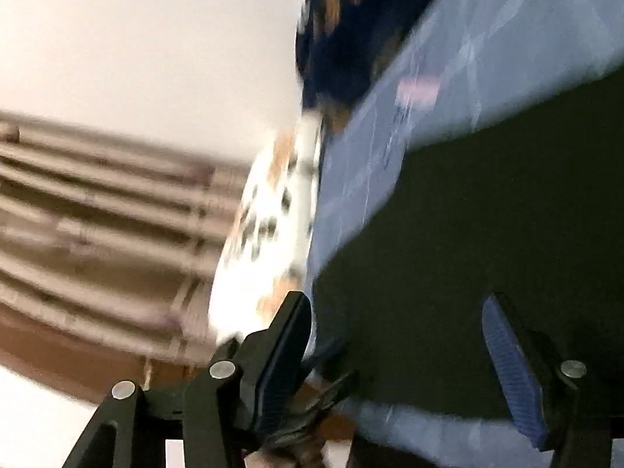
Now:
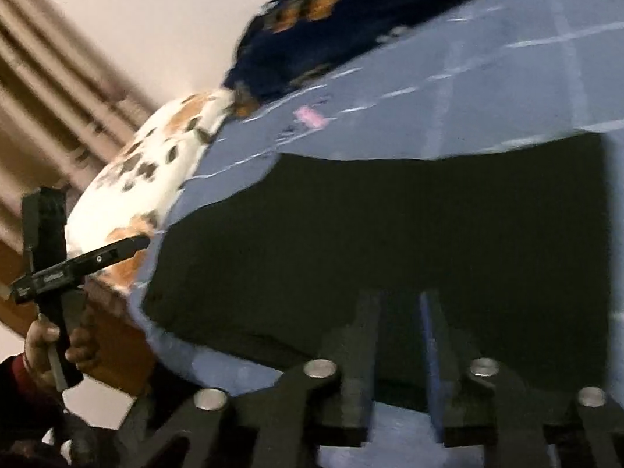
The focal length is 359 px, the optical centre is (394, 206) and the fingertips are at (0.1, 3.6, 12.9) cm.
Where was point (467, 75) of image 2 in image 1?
out of view
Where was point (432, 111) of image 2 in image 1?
[569, 9]
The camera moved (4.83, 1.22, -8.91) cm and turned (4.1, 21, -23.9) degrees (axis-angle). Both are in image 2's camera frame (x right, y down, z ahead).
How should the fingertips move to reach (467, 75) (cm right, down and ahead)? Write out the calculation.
Match in image 1: out of view, so can't triangulate
Depth by eye ≈ 32.3 cm
Right of the camera ≈ 7.0 cm
Down from the camera ≈ -12.5 cm
From the fingertips = (right, down, depth) − fingertips = (7.0, -12.5, 32.3) − (0.1, 3.6, 12.9) = (6.9, -16.1, 19.4) cm
Is that point where the fingertips would close? no
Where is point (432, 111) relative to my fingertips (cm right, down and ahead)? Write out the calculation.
Match in image 1: (569, 9)
Lens distortion: too large to triangulate
Depth by eye ≈ 31.8 cm
Right of the camera ≈ 3.5 cm
Down from the camera ≈ -8.6 cm
From the fingertips = (right, down, depth) − fingertips = (3.5, -8.6, 31.8) − (0.1, 3.6, 12.9) = (3.4, -12.2, 18.9) cm
Is that point where the fingertips would close? no
